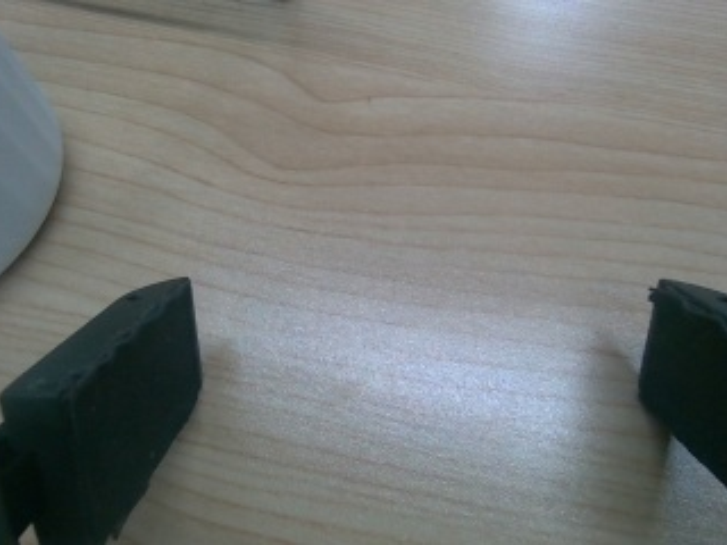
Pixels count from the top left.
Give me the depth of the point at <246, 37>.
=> 6in
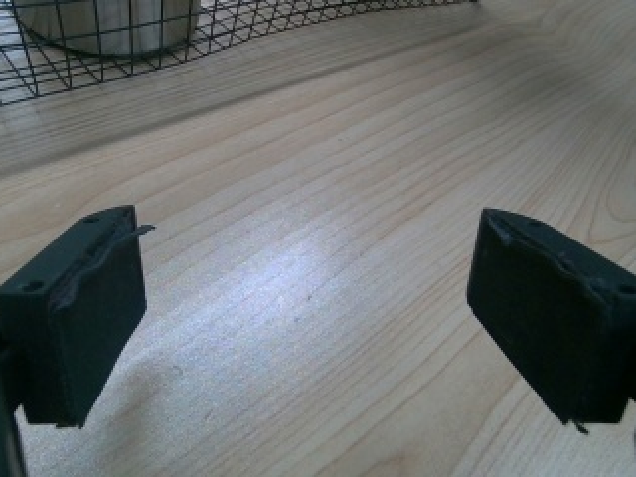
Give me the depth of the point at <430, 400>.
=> 6in
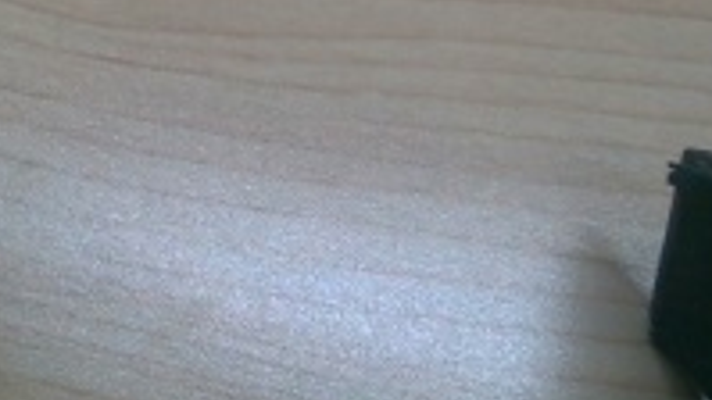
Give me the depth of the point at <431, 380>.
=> 4in
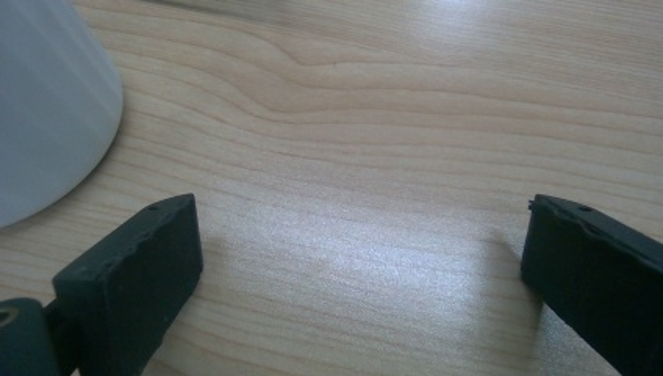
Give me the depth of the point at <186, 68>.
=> 5in
